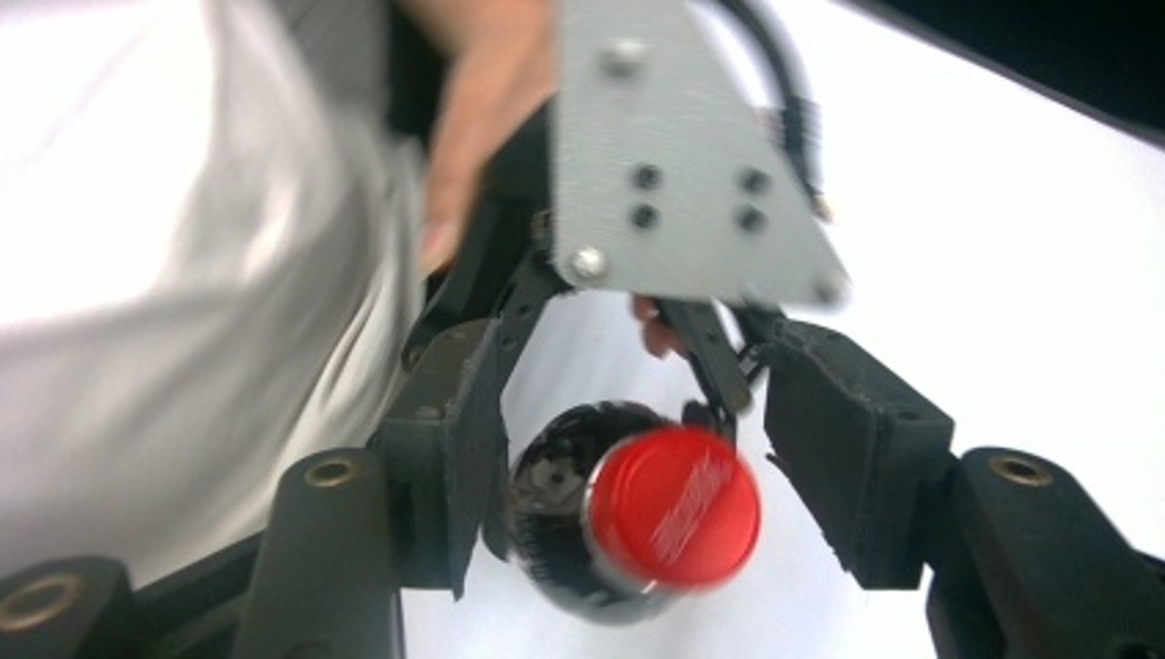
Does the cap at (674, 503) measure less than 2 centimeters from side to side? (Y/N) N
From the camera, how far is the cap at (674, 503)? 0.122 meters
